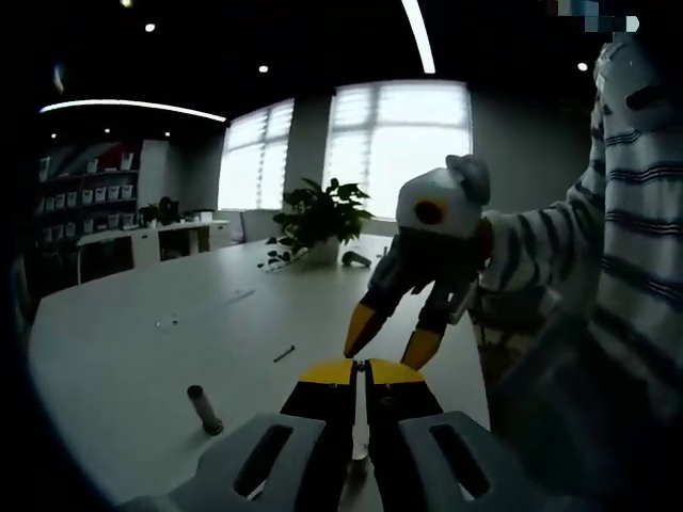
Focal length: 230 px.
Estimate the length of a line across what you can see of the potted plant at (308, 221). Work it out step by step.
Real size ~ 38.6 cm
Endpoints: (275, 221), (363, 221)
Size in pixels = 363 - 275 = 88 px
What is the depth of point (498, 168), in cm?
191.1
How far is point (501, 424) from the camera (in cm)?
21.4
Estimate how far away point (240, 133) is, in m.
3.22
